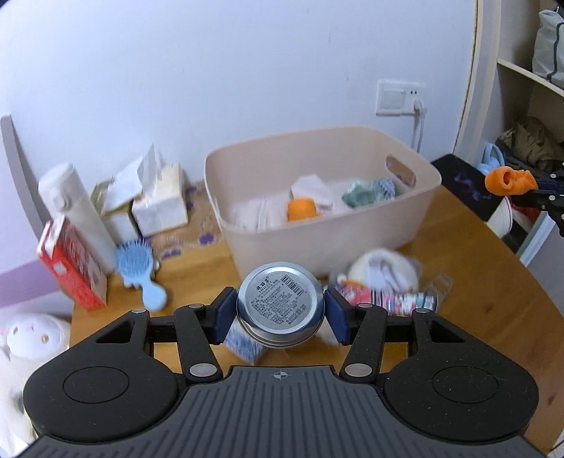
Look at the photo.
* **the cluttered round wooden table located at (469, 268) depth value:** 0.329 meters
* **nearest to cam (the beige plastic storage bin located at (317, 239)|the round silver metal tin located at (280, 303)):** The round silver metal tin
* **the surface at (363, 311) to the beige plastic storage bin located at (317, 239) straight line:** 0.167 meters
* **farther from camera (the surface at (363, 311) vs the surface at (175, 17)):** The surface at (175, 17)
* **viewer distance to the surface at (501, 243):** 0.360 meters
